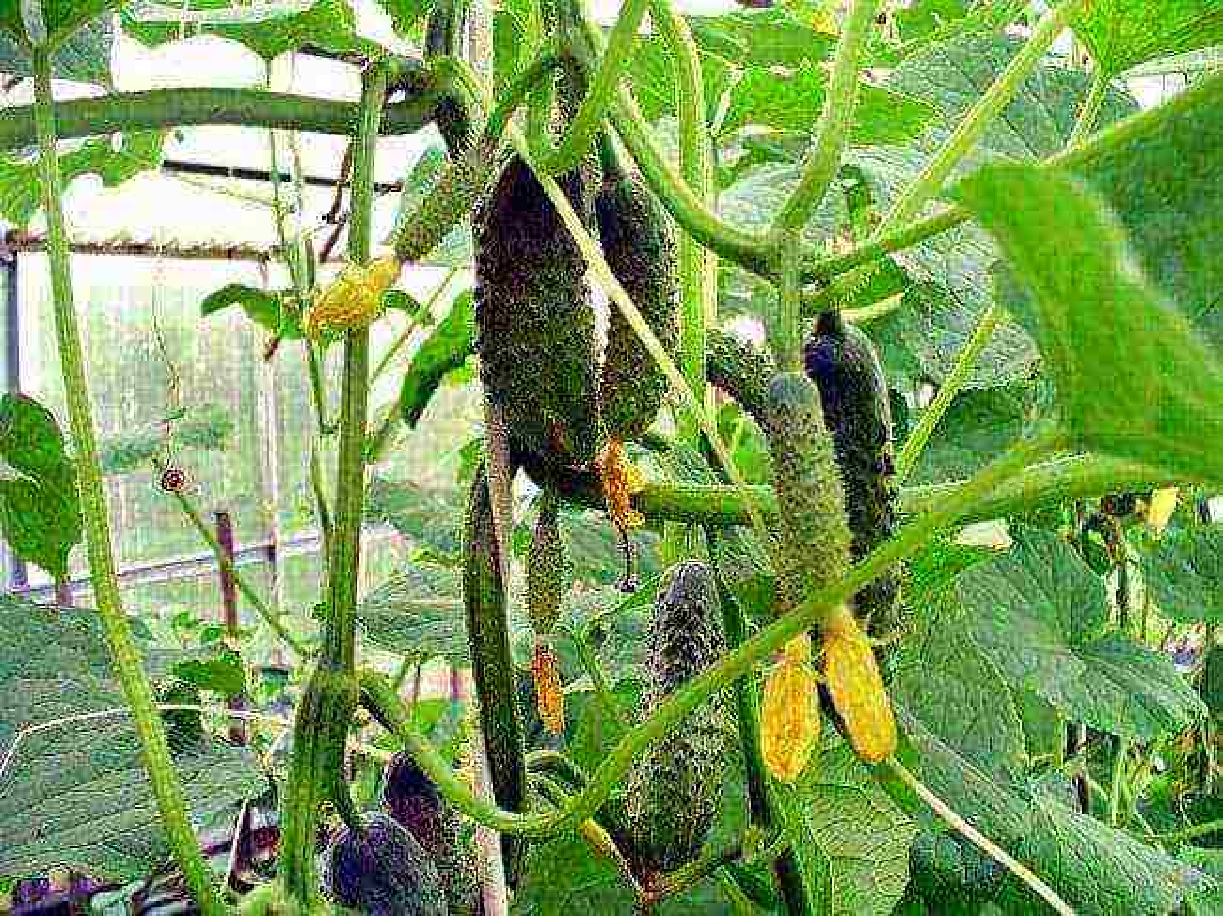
- Give the depth of the yellow flower at pixel (858, 689) relative to the camera. [cm] Use a full sentence.
- The camera depth at the yellow flower at pixel (858, 689) is 63 cm.
- Does the gap between the lens and the green stem at pixel (341, 561) exceed 30 cm?
- yep
- What's the as-the-crow-flies distance from the green stem at pixel (341, 561) to the yellow flower at pixel (858, 689) (cm)? Use a full sentence.
- The actual distance between the green stem at pixel (341, 561) and the yellow flower at pixel (858, 689) is close to 19 cm.
- I need to know: is point (1205, 113) nearer the camera than the large green leaf at pixel (971, 245) is?
- yep
- Quick one: depth of the hanging cucumber at pixel (858, 448) (cm)? Use a full sentence.
- The hanging cucumber at pixel (858, 448) appears at a camera distance of 75 cm.
- What depth does the camera see the pale green stem at pixel (700, 681) at (cm)? Use a full sentence.
- Along the camera's viewing axis, the pale green stem at pixel (700, 681) is 67 cm out.
